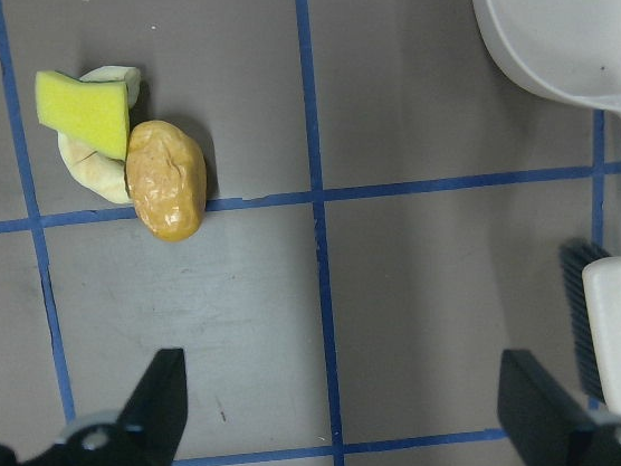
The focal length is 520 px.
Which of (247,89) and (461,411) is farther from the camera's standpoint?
(461,411)

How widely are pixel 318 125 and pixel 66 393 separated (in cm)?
32.1

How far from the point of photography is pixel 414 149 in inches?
17.18

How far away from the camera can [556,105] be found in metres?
0.437

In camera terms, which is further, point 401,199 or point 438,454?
point 438,454

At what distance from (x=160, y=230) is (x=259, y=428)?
202 millimetres

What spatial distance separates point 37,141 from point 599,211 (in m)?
0.480

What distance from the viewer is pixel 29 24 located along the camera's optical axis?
40.9cm

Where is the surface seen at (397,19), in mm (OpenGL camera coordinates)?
(71, 174, -421)

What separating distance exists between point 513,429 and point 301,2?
375 millimetres

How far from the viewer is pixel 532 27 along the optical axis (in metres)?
0.425

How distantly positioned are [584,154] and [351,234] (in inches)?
8.28

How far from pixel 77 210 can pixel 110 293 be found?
7.5 centimetres

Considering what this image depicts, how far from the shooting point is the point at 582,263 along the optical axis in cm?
44.8

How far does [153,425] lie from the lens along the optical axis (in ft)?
0.348

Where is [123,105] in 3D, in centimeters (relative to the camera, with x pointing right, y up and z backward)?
(-13.7, 9.3, -37.5)

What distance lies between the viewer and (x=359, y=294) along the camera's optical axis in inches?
17.75

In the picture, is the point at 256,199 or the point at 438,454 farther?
the point at 438,454

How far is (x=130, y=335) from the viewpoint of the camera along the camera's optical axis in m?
0.447

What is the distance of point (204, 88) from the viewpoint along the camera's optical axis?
1.384 ft

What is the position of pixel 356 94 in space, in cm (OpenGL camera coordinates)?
(3.8, 11.5, -42.8)
